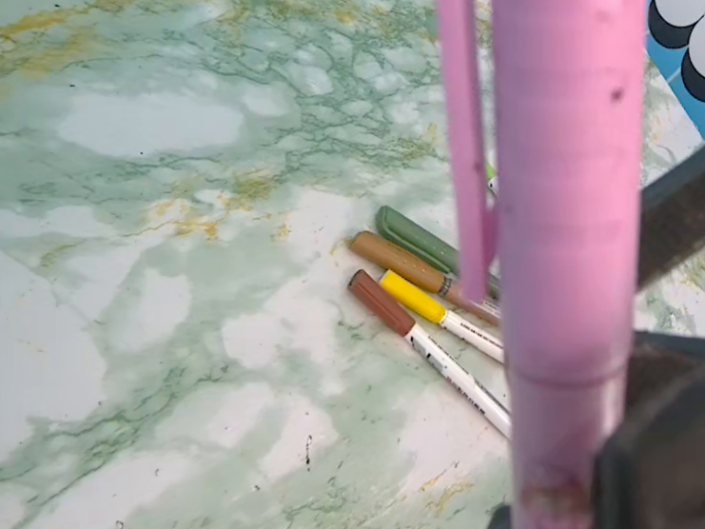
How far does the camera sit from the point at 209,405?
12.78 inches

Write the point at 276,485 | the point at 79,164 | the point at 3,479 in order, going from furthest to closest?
1. the point at 79,164
2. the point at 276,485
3. the point at 3,479

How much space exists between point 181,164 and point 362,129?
114 mm

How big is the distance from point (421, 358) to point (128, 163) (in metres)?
0.175

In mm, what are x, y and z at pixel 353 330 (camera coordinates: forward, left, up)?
(367, -4, -31)

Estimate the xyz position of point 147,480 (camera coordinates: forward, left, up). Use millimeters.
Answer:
(305, 73, -76)

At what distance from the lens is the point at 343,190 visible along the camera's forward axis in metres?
0.406

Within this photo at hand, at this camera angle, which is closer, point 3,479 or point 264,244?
point 3,479

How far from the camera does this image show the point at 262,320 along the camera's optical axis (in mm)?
350

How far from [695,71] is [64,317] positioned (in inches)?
26.55

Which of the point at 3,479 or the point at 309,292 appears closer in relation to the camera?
the point at 3,479

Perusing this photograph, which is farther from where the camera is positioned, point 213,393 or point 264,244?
point 264,244

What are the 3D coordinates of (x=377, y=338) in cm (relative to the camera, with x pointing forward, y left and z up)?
(37.1, -1.7, -3.6)

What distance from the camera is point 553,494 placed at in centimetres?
6.3

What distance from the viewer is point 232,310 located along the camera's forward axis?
0.347m

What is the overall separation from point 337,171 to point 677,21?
531 mm

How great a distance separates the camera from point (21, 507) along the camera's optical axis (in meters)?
0.288

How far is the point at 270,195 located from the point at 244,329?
0.247 feet

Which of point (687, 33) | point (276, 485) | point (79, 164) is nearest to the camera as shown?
point (276, 485)

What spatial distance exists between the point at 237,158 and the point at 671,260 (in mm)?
329

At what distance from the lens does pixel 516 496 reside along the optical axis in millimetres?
68

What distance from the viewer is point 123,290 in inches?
13.10

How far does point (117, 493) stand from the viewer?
0.299 metres
